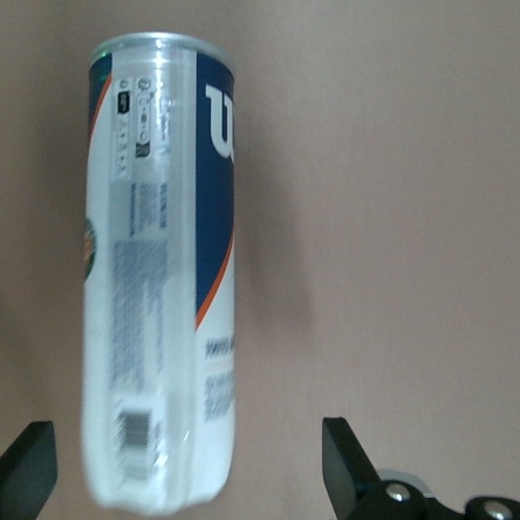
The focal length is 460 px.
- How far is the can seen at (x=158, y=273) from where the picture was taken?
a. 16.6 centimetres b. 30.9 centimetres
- a
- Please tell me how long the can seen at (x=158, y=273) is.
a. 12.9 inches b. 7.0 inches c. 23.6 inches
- b
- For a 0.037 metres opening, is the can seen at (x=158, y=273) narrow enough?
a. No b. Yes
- a
